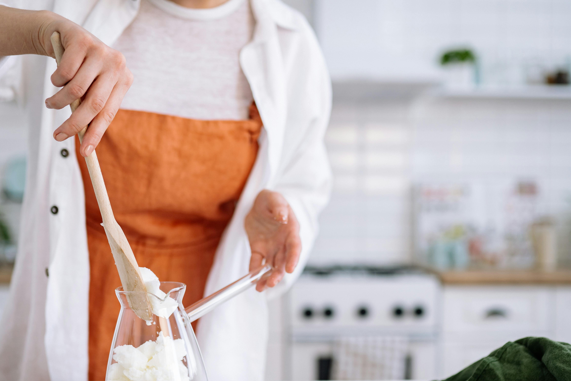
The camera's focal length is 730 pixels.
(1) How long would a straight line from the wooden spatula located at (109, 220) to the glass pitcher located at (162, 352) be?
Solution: Approx. 13.9 cm.
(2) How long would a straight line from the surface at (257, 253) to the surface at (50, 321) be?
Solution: Approx. 31.9 cm.
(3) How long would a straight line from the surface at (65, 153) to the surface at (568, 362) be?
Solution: Approx. 72.6 cm.
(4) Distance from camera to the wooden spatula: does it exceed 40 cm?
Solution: Yes.
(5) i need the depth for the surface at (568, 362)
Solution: Approx. 77.3 cm.
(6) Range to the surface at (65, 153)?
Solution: Approx. 106.7 cm.
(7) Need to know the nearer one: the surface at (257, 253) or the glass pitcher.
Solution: The glass pitcher.
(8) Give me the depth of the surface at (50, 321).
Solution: Approx. 107.3 cm.
